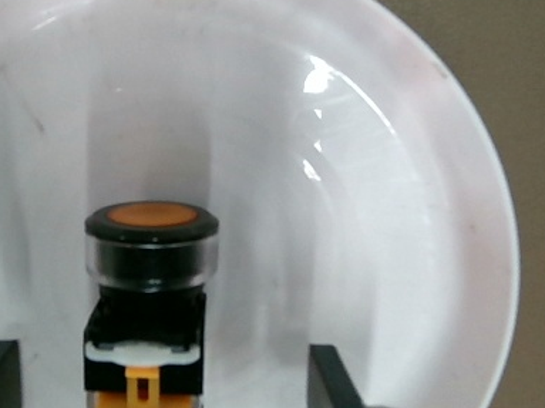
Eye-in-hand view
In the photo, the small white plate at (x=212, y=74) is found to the right of the gripper.
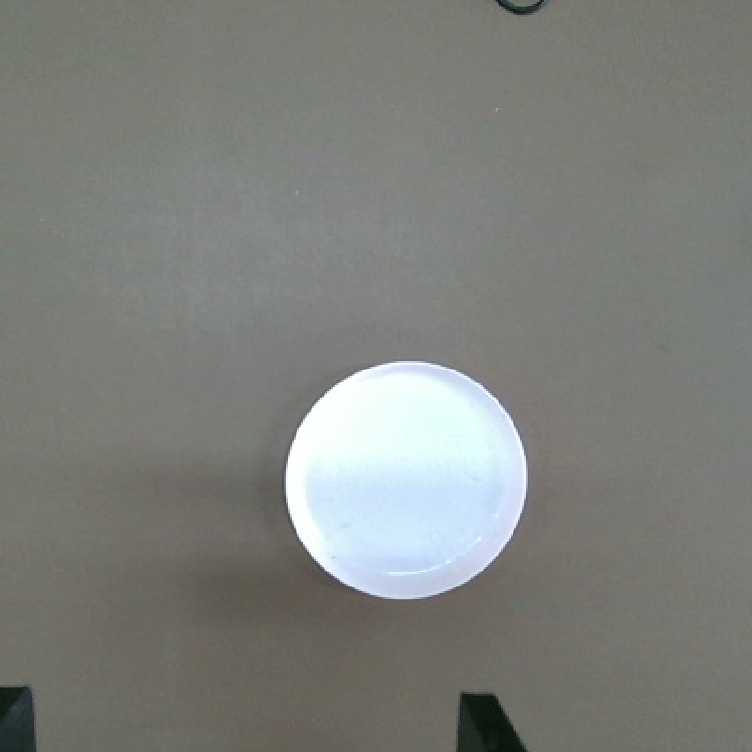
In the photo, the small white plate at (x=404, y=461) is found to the right of the gripper.
